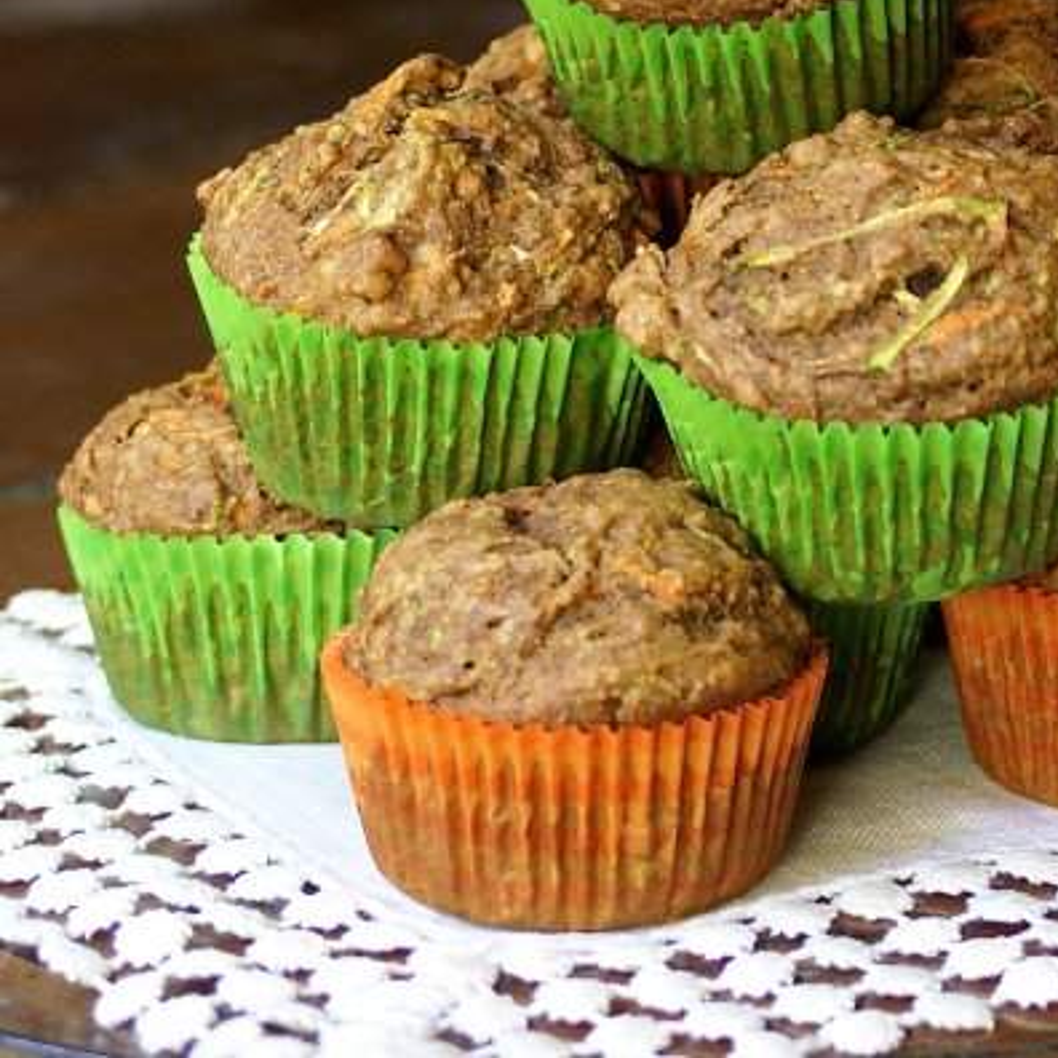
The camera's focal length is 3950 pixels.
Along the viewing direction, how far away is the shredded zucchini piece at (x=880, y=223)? 55.2 cm
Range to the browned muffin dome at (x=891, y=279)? 54.8 cm
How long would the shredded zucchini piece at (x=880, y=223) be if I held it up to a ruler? 3.8 cm
